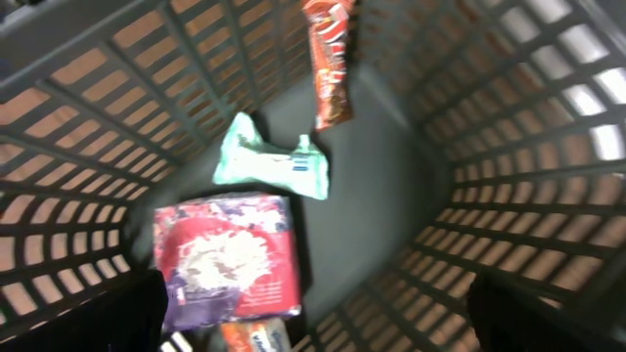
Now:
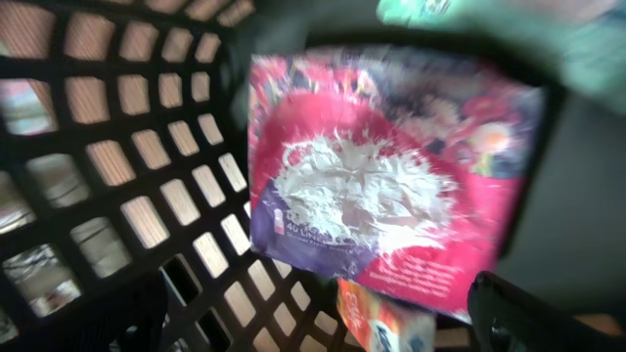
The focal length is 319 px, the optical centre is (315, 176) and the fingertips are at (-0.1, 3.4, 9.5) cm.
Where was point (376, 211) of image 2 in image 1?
[234, 264]
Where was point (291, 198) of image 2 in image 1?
[190, 270]
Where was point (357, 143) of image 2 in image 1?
[217, 234]
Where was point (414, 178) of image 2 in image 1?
[246, 242]
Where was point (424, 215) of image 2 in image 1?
[256, 258]
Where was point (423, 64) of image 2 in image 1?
[237, 196]
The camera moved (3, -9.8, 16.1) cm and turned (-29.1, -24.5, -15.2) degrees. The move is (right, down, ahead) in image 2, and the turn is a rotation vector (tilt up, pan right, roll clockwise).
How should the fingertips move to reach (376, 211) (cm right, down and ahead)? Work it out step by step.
In image 1: (234, 264)
Lens distortion: small
Corrected for the turn = (234, 264) rotated by (29.1, 24.5, 15.2) degrees = (376, 92)
Disparity in y = 92 − 211 = -119 px
Pixels from centre = 92 − 176 = -84 px
Depth = (focal length × move down − pixels from centre × move ahead) / disparity = (319 × (-9.8) − (-84) × 16.1) / (-119) = (-3126.2 − (-1352.4)) / (-119) = -1773.8 / (-119) = 14.9 cm
Right of the camera = (x − centre x) × depth / focal length = (376 − 315) × 14.9 / 319 = 2.8 cm
Down from the camera = (y − centre y) × depth / focal length = (211 − 176) × 14.9 / 319 = 1.6 cm
From the fingertips = (right, down, depth) − fingertips = (2.8, 1.6, 14.9) − (-0.1, 3.4, 9.5) = (2.9, -1.8, 5.4) cm
Is that point where the fingertips would close? no
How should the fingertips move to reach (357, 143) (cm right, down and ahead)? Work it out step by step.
In image 1: (217, 234)
Lens distortion: small
Corrected for the turn = (217, 234) rotated by (29.1, 24.5, 15.2) degrees = (367, 58)
Disparity in y = 58 − 143 = -85 px
Pixels from centre = 58 − 176 = -118 px
Depth = (focal length × move down − pixels from centre × move ahead) / disparity = (319 × (-9.8) − (-118) × 16.1) / (-85) = (-3126.2 − (-1899.8)) / (-85) = -1226.4 / (-85) = 14.4 cm
Right of the camera = (x − centre x) × depth / focal length = (357 − 315) × 14.4 / 319 = 1.9 cm
Down from the camera = (y − centre y) × depth / focal length = (143 − 176) × 14.4 / 319 = -1.5 cm
From the fingertips = (right, down, depth) − fingertips = (1.9, -1.5, 14.4) − (-0.1, 3.4, 9.5) = (2.0, -4.9, 4.9) cm
Is that point where the fingertips would close? no
